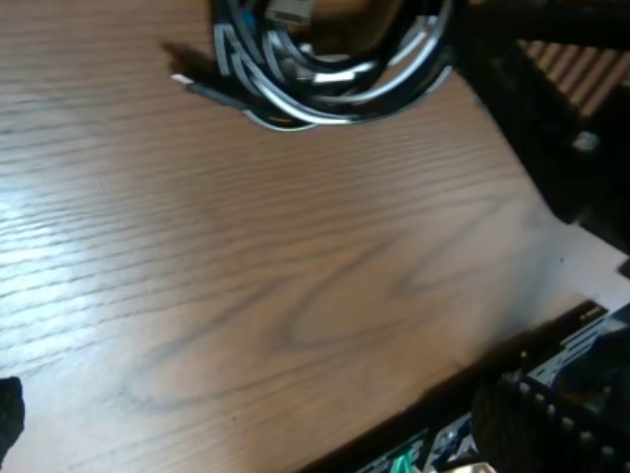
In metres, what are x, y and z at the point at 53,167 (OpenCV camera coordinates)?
(-0.088, -0.023, 0.160)

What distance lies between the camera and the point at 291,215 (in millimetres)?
244

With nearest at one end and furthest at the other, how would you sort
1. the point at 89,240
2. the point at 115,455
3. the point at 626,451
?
the point at 626,451
the point at 89,240
the point at 115,455

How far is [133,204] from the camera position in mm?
187

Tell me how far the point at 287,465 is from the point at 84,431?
7.16 inches

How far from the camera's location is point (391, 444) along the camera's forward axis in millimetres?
428

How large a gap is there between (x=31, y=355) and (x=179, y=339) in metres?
0.068

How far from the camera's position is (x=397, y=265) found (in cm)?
32.6

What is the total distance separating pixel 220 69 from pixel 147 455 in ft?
0.676

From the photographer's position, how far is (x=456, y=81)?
27.3 cm

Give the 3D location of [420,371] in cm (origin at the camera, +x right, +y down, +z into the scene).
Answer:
(8.5, 11.0, 43.1)

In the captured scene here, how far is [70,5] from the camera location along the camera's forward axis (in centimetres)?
14.1

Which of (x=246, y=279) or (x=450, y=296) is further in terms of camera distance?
(x=450, y=296)

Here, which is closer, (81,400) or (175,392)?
(81,400)

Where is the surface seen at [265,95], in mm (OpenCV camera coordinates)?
(-19, -52, 185)

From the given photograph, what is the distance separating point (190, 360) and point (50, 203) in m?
0.116

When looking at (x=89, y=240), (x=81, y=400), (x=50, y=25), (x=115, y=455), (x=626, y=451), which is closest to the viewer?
(x=626, y=451)

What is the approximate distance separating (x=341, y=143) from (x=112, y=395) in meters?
0.160

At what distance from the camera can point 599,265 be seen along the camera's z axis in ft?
1.895

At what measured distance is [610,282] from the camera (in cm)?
63.9

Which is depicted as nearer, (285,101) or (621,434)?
(621,434)

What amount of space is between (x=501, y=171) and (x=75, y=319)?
278 millimetres

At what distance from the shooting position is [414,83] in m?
0.207
